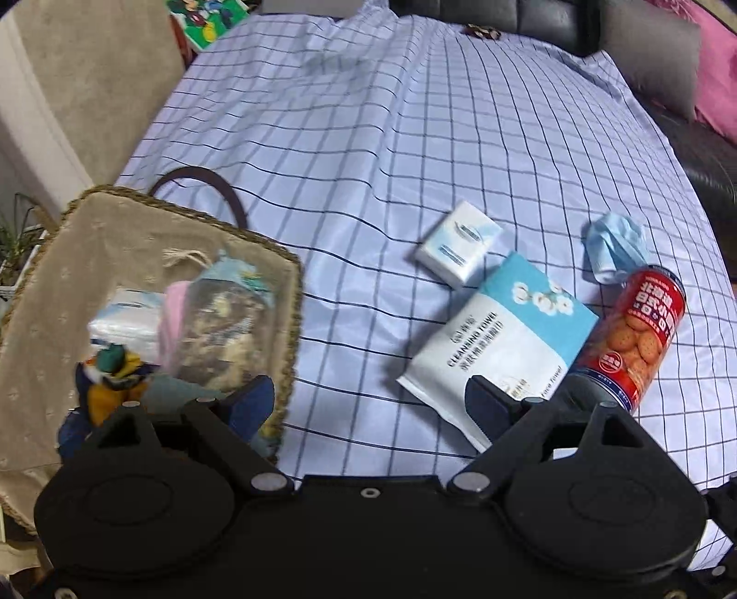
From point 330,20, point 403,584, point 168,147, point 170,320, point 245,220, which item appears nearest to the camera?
point 403,584

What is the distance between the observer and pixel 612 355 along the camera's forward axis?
221 millimetres

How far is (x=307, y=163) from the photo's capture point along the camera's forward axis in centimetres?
33.2

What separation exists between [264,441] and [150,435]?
4.16 inches

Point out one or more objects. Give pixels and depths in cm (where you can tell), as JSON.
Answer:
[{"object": "woven basket", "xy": [55, 258]}, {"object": "small tissue pack", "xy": [458, 247], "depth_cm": 29.9}, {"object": "crumpled blue face mask", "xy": [615, 247], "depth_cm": 29.6}, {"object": "red biscuit can", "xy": [639, 337], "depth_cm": 21.8}, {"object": "black leather sofa", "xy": [691, 138]}, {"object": "cleansing towel pack", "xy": [502, 341], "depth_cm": 23.8}]

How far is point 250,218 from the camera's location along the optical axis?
0.959 feet

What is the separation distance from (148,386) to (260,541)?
13.8 cm

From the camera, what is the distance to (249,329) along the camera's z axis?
0.595 feet

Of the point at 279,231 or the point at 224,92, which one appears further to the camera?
the point at 224,92

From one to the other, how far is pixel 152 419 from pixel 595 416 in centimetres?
12.3

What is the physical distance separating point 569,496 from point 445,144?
0.404 meters

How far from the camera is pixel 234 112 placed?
1.308 ft

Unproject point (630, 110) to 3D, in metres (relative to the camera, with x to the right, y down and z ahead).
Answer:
(0.624, -0.457, 0.553)

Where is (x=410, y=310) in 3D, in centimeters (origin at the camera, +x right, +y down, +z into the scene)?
(3.5, 0.9, 30.6)

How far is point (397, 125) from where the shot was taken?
390mm

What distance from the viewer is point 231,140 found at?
0.360 meters

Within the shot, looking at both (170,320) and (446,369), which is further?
(446,369)

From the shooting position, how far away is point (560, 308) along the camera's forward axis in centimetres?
25.2
